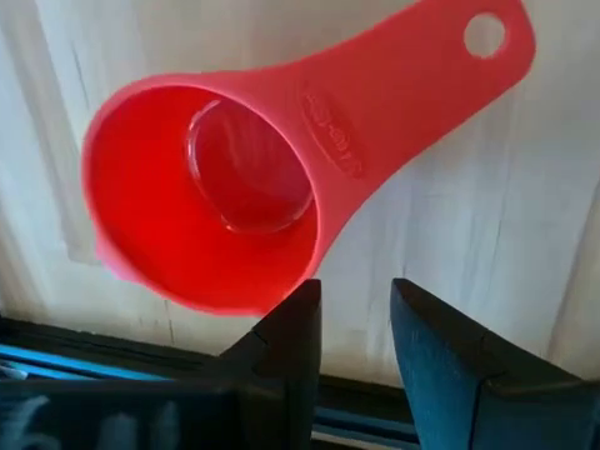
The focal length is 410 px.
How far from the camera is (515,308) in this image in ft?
0.535

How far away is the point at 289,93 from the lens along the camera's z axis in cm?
10.2

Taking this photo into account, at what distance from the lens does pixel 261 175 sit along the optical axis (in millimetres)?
163

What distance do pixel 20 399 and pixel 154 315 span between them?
8.00 inches

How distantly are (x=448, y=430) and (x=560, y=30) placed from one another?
119mm

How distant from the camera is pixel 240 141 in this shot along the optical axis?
0.521ft

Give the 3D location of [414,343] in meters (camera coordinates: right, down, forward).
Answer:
(0.024, 0.025, 0.085)

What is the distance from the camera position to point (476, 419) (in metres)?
0.059

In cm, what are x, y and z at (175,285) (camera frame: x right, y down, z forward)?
(-4.5, 2.2, 14.9)

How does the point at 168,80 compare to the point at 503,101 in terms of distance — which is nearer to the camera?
the point at 168,80

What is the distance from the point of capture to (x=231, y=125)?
0.156 meters

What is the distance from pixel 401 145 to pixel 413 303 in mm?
41

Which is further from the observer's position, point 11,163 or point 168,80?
point 11,163

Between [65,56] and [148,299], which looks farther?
[148,299]

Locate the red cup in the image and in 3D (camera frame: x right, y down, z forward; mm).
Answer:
(215, 193), at (-35, -13, 171)

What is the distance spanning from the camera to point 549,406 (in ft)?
0.141

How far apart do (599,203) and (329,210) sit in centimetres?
10.0

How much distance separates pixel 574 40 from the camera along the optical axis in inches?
4.61
